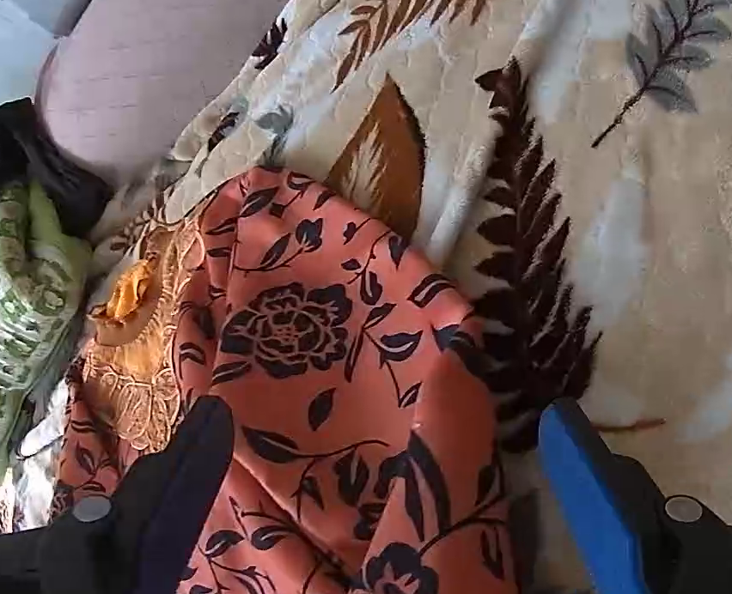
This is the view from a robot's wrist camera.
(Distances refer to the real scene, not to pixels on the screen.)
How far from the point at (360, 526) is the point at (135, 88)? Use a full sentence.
Between the point at (135, 88) and the point at (360, 526), the distance is 19.9 inches.
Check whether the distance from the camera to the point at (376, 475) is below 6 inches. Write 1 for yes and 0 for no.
0
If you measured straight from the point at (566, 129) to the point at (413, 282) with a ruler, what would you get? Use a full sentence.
The direct distance between the point at (566, 129) and the point at (413, 282) works out to 4.3 inches.
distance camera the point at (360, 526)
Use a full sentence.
The camera sees the point at (360, 526) at a depth of 9.0 inches.
